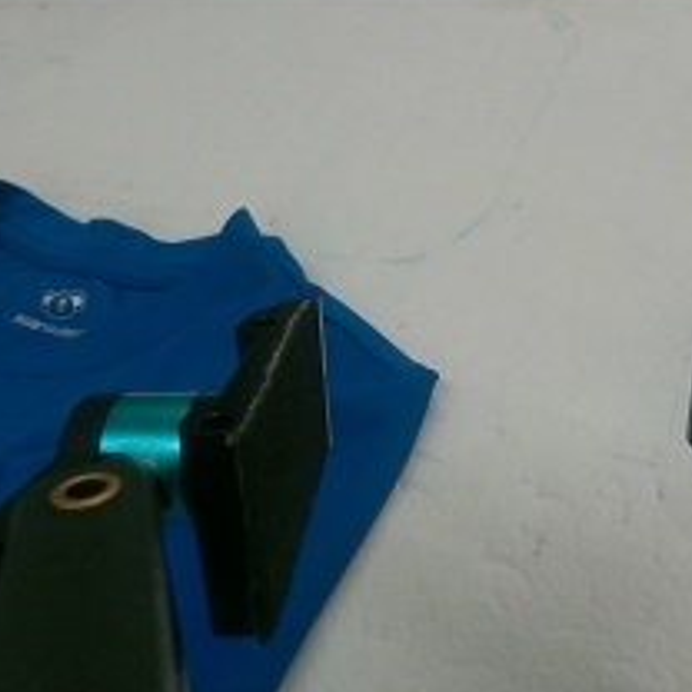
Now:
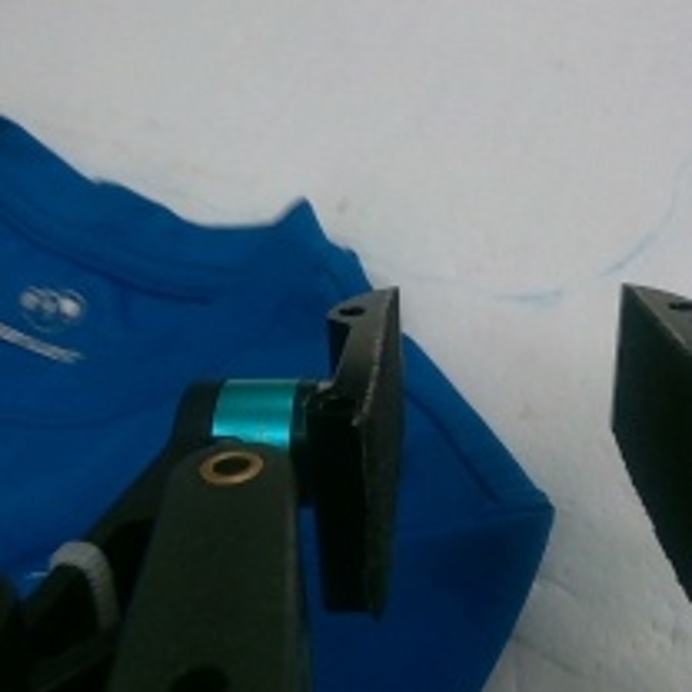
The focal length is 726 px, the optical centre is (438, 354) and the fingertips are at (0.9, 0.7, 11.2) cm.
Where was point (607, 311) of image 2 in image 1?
[457, 261]
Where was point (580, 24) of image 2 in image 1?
[438, 93]
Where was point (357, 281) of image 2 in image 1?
[285, 257]
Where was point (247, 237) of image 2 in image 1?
[204, 244]
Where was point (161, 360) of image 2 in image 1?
[147, 323]
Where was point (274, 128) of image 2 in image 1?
[221, 177]
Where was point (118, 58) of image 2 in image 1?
[99, 145]
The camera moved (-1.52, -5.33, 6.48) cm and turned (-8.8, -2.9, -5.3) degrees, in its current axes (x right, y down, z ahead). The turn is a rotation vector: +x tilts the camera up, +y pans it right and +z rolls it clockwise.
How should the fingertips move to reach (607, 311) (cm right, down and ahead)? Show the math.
Same point in image 1: (457, 261)
Lens distortion: small
Without the rotation = (457, 261) rotated by (8.8, 2.9, 5.3) degrees = (509, 148)
Shift in y = 148 - 311 = -163 px
Pixels from centre = 148 - 354 = -206 px
Depth = (focal length * move down - pixels from centre * move ahead) / shift = (726 * (-5.33) - (-206) * 6.48) / (-163) = (-3869.58 - (-1334.88)) / (-163) = -2534.7 / (-163) = 15.6 cm
Right of the camera = (x - centre x) * depth / focal length = (607 - 438) * 15.6 / 726 = 3.6 cm
Down from the camera = (y - centre y) * depth / focal length = (311 - 354) * 15.6 / 726 = -0.9 cm
Offset = (right, down, depth) - fingertips = (3.6, -0.9, 15.6) - (0.9, 0.7, 11.2) = (2.7, -1.6, 4.4) cm
Would the fingertips close on that exact spot? no
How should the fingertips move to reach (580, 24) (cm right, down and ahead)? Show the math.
Same point in image 1: (438, 93)
Lens distortion: small
Without the rotation = (438, 93) rotated by (8.8, 2.9, 5.3) degrees = (507, -39)
Shift in x = 507 - 580 = -73 px
Pixels from centre = 507 - 438 = 69 px
Depth = (focal length * move right - pixels from centre * move ahead) / shift = (726 * (-1.52) - 69 * 6.48) / (-73) = (-1103.52 - 447.12) / (-73) = -1550.64 / (-73) = 21.2 cm
Right of the camera = (x - centre x) * depth / focal length = (580 - 438) * 21.2 / 726 = 4.1 cm
Down from the camera = (y - centre y) * depth / focal length = (24 - 354) * 21.2 / 726 = -9.6 cm
Offset = (right, down, depth) - fingertips = (4.1, -9.6, 21.2) - (0.9, 0.7, 11.2) = (3.2, -10.3, 10.0) cm
Would the fingertips close on that exact spot? no
